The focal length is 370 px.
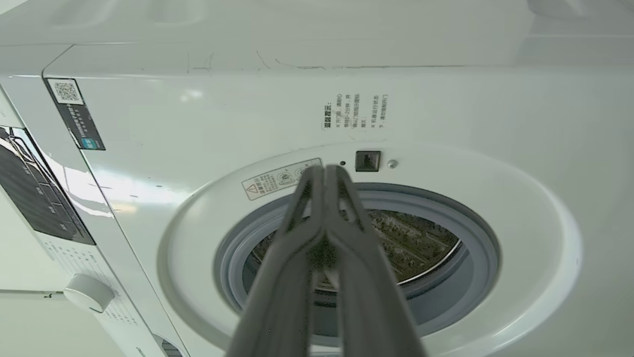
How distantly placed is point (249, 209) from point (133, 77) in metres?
0.171

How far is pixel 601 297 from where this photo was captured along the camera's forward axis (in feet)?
1.501

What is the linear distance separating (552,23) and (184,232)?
414 millimetres

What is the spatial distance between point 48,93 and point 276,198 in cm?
20.8

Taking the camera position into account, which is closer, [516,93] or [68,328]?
[516,93]

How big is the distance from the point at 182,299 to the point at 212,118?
1.018 feet

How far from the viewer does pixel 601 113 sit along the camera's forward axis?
27.7 cm

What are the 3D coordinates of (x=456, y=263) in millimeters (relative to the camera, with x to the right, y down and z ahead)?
(202, 121, 539)

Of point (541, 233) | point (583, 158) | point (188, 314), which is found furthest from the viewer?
point (188, 314)

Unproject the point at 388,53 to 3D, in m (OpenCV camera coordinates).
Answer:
(0.054, -0.094, 0.271)

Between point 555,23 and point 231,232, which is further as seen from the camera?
point 231,232

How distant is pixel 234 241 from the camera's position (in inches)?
16.24

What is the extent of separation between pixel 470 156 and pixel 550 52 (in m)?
0.099

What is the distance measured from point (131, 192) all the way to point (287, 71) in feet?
0.634

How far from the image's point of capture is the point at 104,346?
1316mm

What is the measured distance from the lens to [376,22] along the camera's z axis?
12.89 inches

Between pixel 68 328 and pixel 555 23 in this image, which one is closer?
pixel 555 23

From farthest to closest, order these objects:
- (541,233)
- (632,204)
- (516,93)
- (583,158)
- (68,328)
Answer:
(68,328) → (541,233) → (632,204) → (583,158) → (516,93)

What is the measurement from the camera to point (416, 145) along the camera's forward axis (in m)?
0.320

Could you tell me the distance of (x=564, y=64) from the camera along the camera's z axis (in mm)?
256

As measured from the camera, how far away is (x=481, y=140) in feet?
0.966

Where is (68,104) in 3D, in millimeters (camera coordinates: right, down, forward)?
(-193, -57, 279)

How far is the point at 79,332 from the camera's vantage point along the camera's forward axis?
53.87 inches
